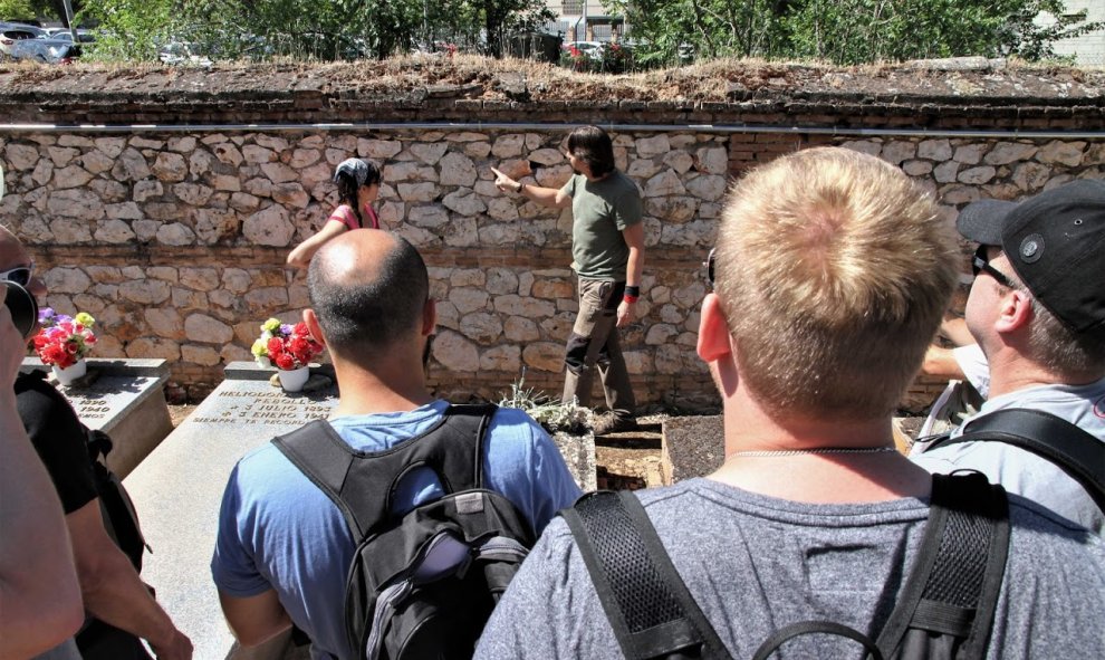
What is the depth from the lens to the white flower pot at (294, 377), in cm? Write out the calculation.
Opposite edges: (276, 375), (309, 375)
True span parallel to the image plane ~ 23.1 cm
Span in pixels = 309 - 276 = 33 px
Focal length ~ 730 px
Distance = focal length * true span / span in pixels = 730 * 23.1 / 33 = 511.0 cm
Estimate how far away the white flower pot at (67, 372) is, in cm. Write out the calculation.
Opposite edges: (53, 375), (86, 366)
True span parallel to the image plane ~ 24.6 cm
Span in pixels = sqrt((86 - 53)**2 + (375 - 366)**2) = 34 px
Distance = focal length * true span / span in pixels = 730 * 24.6 / 34 = 528.2 cm
